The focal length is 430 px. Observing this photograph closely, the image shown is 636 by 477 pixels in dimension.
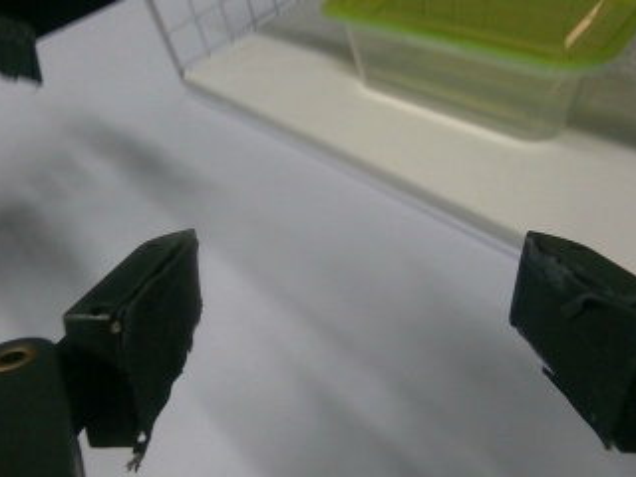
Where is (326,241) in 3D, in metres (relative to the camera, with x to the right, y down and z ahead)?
(0.004, 0.001, 0.220)

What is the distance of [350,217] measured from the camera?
0.748 ft

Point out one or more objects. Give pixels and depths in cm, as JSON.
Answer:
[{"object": "container", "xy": [489, 50], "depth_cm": 19.3}]

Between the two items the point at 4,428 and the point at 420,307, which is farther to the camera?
the point at 420,307

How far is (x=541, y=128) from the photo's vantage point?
0.220 m

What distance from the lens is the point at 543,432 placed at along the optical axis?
0.498 feet

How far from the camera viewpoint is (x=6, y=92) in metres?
0.378

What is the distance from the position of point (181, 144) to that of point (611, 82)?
263mm

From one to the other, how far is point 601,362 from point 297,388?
12.4 centimetres

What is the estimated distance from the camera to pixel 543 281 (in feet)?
0.278

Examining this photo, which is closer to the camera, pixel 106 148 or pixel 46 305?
pixel 46 305

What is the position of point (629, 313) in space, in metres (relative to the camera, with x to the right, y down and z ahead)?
(0.048, 0.011, 0.066)

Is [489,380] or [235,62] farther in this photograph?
[235,62]

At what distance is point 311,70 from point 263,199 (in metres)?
0.110

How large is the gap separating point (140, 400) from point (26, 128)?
354 millimetres

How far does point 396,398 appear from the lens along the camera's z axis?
0.546ft

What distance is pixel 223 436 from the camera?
6.58 inches

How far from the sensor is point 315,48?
0.316m
